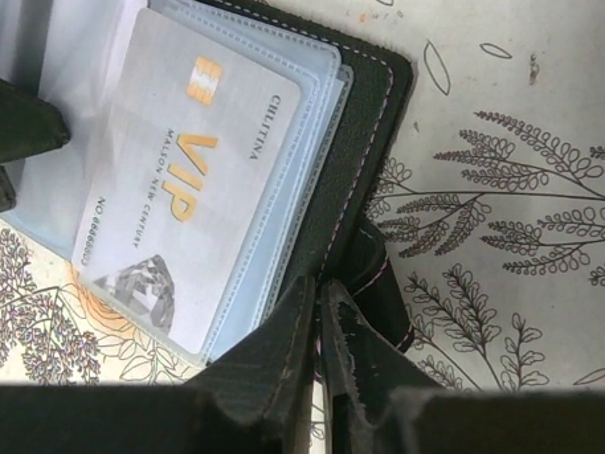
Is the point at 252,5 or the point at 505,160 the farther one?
the point at 252,5

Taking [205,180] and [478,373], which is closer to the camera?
[478,373]

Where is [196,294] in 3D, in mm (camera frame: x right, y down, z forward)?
(-31, 20, 167)

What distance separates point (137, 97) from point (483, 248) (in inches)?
4.16

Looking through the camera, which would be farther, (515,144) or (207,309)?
(207,309)

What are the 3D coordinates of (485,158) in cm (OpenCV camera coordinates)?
(4.2, -1.6, 13.0)

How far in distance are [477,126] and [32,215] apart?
15.8cm

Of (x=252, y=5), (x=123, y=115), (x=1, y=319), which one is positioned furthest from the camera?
(x=1, y=319)

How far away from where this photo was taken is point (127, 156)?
0.172 meters

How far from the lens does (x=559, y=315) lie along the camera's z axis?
0.413 ft

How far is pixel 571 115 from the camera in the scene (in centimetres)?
11.9

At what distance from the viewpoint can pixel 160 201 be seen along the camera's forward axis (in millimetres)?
168

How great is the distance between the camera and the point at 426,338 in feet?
0.469

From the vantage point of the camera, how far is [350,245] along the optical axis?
0.474ft

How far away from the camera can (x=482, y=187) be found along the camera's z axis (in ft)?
0.429

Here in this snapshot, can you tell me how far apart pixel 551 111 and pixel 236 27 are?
0.264ft

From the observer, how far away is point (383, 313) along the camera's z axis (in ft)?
0.468

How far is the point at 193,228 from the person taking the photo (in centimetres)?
16.3

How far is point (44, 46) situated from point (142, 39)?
4.3cm

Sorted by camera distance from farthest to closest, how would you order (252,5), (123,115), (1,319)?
1. (1,319)
2. (123,115)
3. (252,5)

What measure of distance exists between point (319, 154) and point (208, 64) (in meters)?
0.040

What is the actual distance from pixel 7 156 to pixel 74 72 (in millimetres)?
35

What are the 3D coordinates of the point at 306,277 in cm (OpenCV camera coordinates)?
(0.1, 1.3, 14.4)
